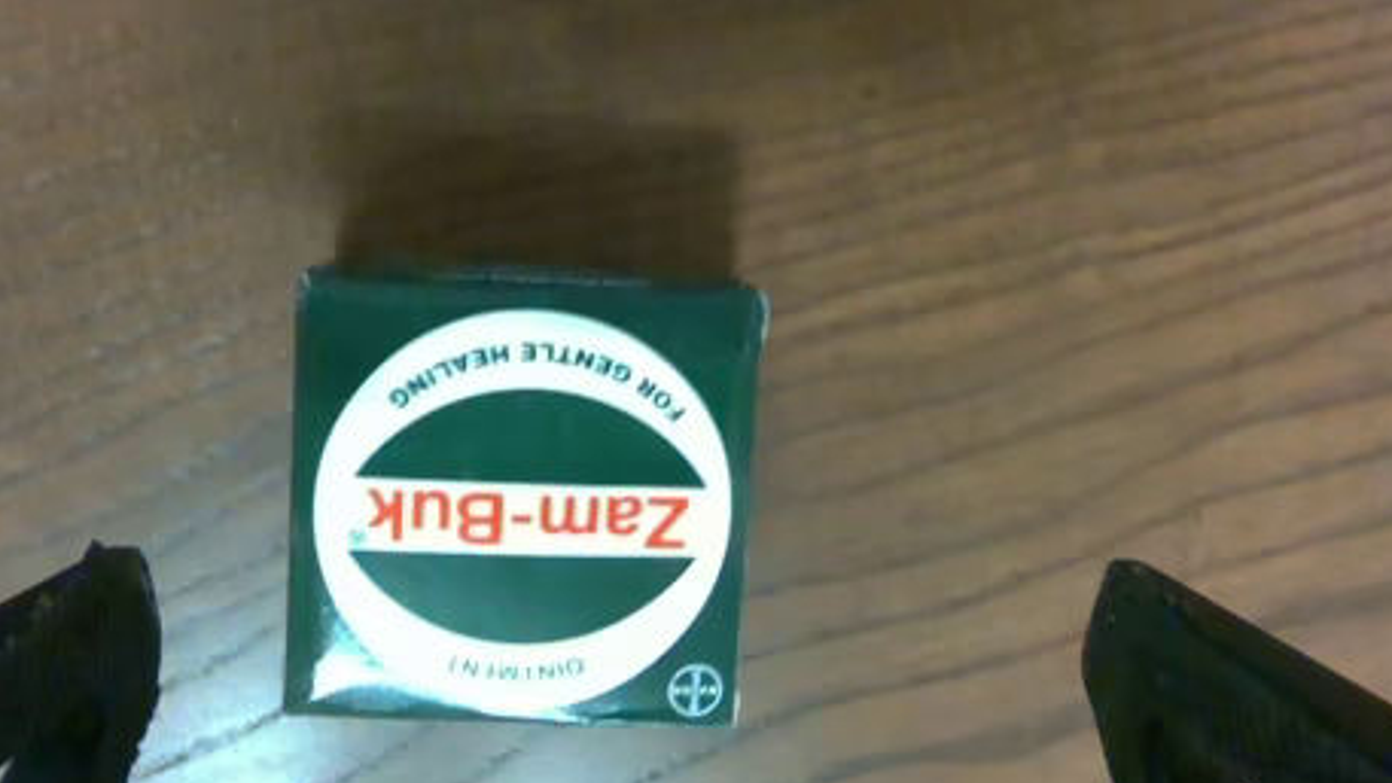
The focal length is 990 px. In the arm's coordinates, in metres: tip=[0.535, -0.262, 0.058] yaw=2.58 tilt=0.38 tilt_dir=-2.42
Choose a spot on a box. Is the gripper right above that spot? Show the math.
Box: at (528, 501)
Where the gripper would land: (587, 516)
Gap right in the picture: about -0.007 m
Gap up in the picture: about 0.002 m
Picture right, in the arm's axes = (cos(yaw), sin(yaw)) = (cos(2.58), sin(2.58)) = (-0.846, 0.533)
Picture up, in the arm's axes = (-sin(yaw), cos(yaw)) = (-0.533, -0.846)
Move = gap right * picture right + gap up * picture up = -0.007 * (-0.846, 0.533) + 0.002 * (-0.533, -0.846) = (0.005, -0.005) m
New position = tip + move = (0.535, -0.262) + (0.005, -0.005) = (0.540, -0.267) m
Distance to move = sqrt(0.005^2 + (-0.005)^2) = 0.007 m
Lined up (within 0.02 m)? 0.007 < 0.02, so yes
